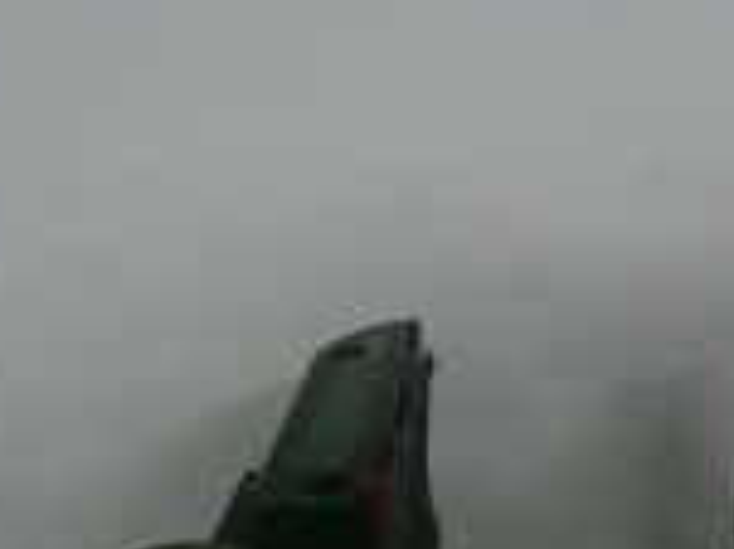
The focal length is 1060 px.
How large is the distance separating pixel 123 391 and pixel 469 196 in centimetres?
4.8

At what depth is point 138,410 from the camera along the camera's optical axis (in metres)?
0.122

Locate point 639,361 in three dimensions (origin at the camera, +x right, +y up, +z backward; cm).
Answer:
(3.2, -1.0, -12.2)

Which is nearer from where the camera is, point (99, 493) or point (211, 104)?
point (99, 493)

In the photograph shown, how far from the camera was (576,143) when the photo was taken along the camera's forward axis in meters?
0.139

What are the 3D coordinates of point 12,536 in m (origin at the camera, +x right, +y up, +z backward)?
(-0.038, -0.028, -0.116)

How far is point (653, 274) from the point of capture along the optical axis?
0.421 feet

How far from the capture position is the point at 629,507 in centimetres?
11.4

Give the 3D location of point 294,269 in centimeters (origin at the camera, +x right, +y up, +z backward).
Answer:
(-0.8, 0.0, -13.1)

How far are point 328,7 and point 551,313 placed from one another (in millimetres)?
56

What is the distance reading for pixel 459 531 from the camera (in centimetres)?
11.3

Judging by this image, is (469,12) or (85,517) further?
(469,12)

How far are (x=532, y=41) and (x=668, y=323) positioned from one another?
46 millimetres

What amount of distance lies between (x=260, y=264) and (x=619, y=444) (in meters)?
0.048

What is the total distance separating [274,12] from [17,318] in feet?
0.180

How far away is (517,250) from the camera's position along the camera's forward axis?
0.131 meters

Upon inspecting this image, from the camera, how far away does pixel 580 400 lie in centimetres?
12.0

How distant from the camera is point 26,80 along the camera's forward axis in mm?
147

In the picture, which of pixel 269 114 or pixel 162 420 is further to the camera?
pixel 269 114

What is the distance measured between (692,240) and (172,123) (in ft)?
0.225

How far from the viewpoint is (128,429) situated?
12.1cm
